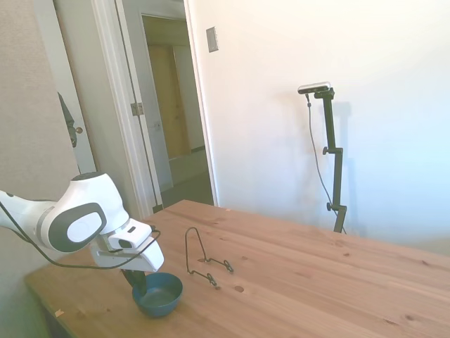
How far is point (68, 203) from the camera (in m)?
0.549
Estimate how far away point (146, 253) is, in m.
0.622
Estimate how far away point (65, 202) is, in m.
0.550
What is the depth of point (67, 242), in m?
0.526
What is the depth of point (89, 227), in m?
0.554
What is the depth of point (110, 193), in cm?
60.9
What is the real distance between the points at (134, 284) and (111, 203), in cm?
24.1
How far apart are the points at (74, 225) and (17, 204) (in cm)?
13.9
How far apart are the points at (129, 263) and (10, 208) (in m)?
0.270
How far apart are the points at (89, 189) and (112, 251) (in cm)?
16.5
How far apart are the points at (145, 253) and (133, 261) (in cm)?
5.9
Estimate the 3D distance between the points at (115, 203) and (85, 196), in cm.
6.8
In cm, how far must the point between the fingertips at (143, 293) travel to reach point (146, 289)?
1.3
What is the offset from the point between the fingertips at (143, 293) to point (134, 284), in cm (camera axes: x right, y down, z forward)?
-1.5, -3.1, -2.2
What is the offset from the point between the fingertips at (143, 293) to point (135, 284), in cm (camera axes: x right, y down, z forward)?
-1.3, -3.2, -2.3
